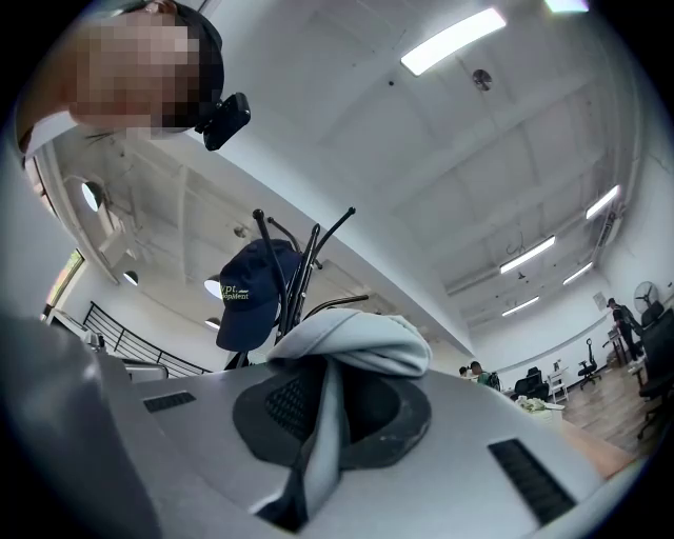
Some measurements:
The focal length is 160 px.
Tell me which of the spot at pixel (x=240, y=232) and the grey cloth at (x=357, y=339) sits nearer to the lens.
grey cloth at (x=357, y=339)

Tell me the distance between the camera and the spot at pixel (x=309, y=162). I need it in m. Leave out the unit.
1.43

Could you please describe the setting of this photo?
It is a large indoor room with white walls, a high ceiling and long bright lights.

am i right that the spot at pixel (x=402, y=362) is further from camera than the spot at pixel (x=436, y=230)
No.

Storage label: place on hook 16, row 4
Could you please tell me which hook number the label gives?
Hook 16

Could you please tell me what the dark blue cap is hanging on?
The dark blue cap is hanging on a black rack with several arms.

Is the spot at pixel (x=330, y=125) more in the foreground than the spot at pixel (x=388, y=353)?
No.

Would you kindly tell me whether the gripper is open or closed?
It looks closed on fabric.

